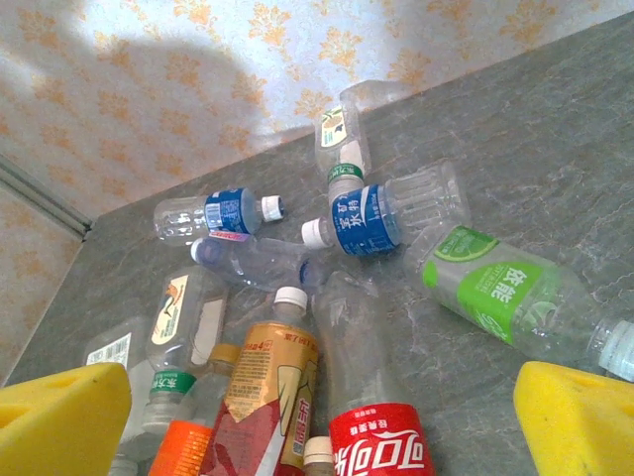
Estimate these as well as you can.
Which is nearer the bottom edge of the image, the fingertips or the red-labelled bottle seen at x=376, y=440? The red-labelled bottle seen at x=376, y=440
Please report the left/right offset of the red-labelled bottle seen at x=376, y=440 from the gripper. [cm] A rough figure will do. Right 3 centimetres
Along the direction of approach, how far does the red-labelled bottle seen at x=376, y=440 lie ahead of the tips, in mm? 84 millimetres
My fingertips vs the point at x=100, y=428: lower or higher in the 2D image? Higher
